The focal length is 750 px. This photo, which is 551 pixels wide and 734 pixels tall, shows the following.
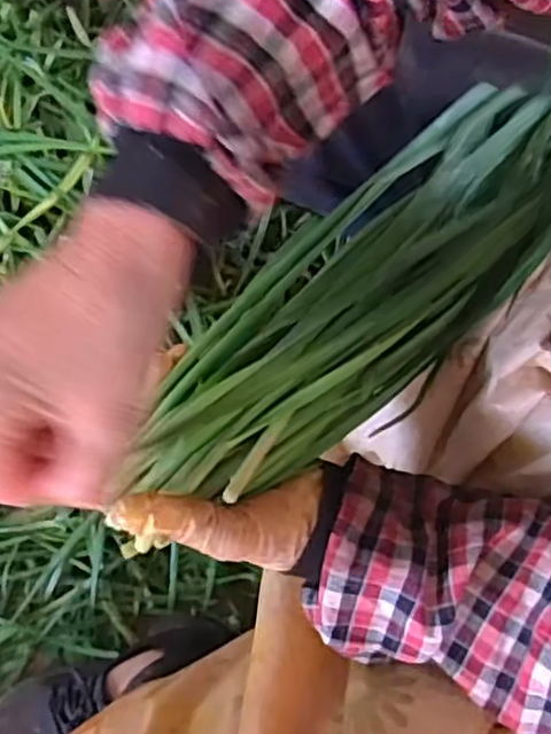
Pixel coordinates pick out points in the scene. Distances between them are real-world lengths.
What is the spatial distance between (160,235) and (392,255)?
16.3 centimetres

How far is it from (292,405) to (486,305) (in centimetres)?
13.8

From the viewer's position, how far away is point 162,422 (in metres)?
0.367

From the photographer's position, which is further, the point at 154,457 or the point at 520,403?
the point at 520,403

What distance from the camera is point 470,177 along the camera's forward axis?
0.431m

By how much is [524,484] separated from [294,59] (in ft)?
0.871

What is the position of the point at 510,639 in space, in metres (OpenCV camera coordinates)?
(0.116, 0.135, 0.366)

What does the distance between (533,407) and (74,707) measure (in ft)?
1.607

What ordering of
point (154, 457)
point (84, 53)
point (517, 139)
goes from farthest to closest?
point (84, 53) > point (517, 139) > point (154, 457)

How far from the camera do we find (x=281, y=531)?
1.202 feet

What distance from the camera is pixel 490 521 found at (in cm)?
38.2

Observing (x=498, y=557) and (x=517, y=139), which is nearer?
(x=498, y=557)

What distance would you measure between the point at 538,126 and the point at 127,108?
0.293 metres

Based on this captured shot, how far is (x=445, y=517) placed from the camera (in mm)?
396

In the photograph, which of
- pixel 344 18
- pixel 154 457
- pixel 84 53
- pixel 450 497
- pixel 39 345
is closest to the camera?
pixel 39 345

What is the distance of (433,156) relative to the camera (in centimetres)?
42.8

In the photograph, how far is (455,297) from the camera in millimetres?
397

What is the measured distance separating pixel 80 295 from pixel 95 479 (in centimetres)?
7.0

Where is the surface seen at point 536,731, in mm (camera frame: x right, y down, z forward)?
(127, 178, 359)

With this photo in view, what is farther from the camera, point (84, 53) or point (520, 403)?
point (84, 53)

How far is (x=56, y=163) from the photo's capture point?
0.744m

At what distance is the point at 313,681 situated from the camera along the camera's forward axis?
1.338 feet

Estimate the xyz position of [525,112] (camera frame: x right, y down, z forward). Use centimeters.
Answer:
(15.5, -15.8, 45.9)
